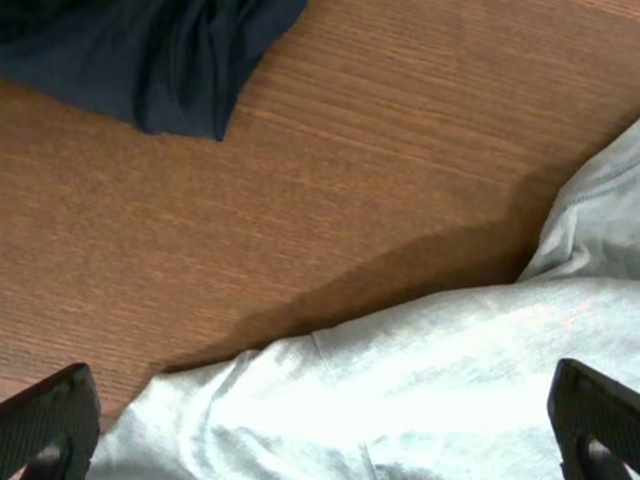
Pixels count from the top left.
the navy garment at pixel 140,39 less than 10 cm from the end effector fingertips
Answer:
nope
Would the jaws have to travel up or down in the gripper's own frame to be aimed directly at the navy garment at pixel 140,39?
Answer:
up
